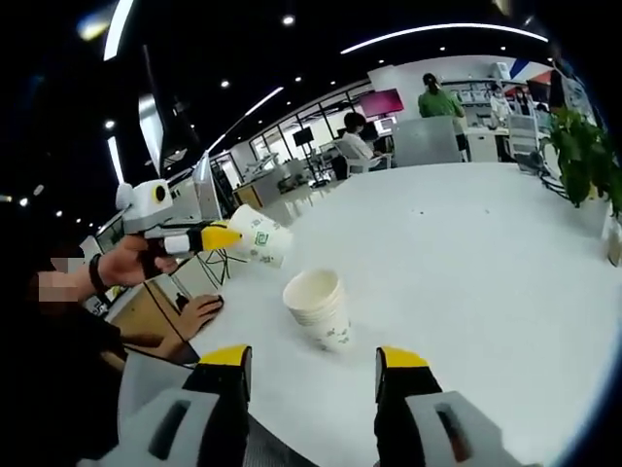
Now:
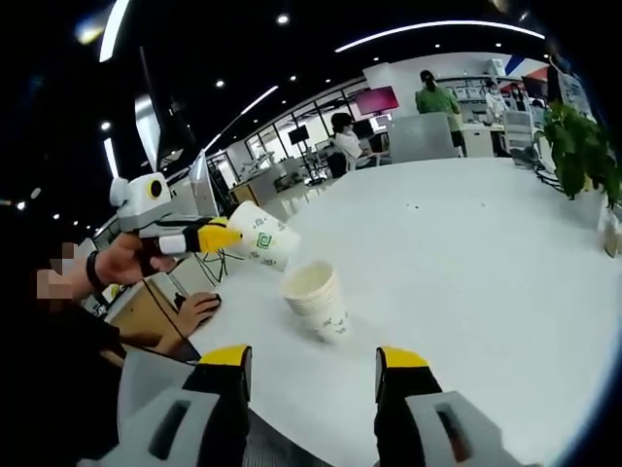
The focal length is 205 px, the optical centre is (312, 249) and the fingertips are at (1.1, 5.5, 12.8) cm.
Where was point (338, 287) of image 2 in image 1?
[343, 297]
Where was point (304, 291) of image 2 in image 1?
[308, 302]
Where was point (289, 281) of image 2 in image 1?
[292, 290]
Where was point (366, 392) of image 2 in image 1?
[366, 394]
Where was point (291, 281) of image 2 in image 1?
[294, 290]
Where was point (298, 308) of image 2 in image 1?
[301, 319]
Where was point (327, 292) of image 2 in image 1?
[331, 303]
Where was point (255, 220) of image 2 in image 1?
[252, 221]
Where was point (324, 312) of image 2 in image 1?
[327, 323]
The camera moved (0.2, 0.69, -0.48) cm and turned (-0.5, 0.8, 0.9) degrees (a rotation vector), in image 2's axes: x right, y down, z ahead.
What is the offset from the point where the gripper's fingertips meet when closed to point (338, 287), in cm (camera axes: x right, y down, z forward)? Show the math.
In image 1: (343, 297)
Lens distortion: small
Corrected for the turn = (343, 297) rotated by (0.5, -0.8, -0.9) degrees = (341, 295)
Parallax in y = 295 - 287 = 8 px, too small to triangulate
Depth by eye ≈ 25.1 cm
Right of the camera = (x - centre x) * depth / focal length = (338 - 312) * 25.1 / 205 = 3.2 cm
Down from the camera = (y - centre y) * depth / focal length = (287 - 249) * 25.1 / 205 = 4.7 cm
From the fingertips = (right, down, depth) - fingertips = (3.2, 4.7, 25.1) - (1.1, 5.5, 12.8) = (2.1, -0.8, 12.3) cm
Between the fingers? no
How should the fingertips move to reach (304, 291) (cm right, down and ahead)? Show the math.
In image 1: (308, 302)
Lens distortion: small
Corrected for the turn = (308, 302) rotated by (0.5, -0.8, -0.9) degrees = (306, 300)
Parallax in y = 300 - 291 = 9 px, too small to triangulate
Depth by eye ≈ 27.7 cm
Right of the camera = (x - centre x) * depth / focal length = (304 - 312) * 27.7 / 205 = -1.1 cm
Down from the camera = (y - centre y) * depth / focal length = (291 - 249) * 27.7 / 205 = 5.7 cm
From the fingertips = (right, down, depth) - fingertips = (-1.1, 5.7, 27.7) - (1.1, 5.5, 12.8) = (-2.2, 0.2, 14.9) cm
Between the fingers? no
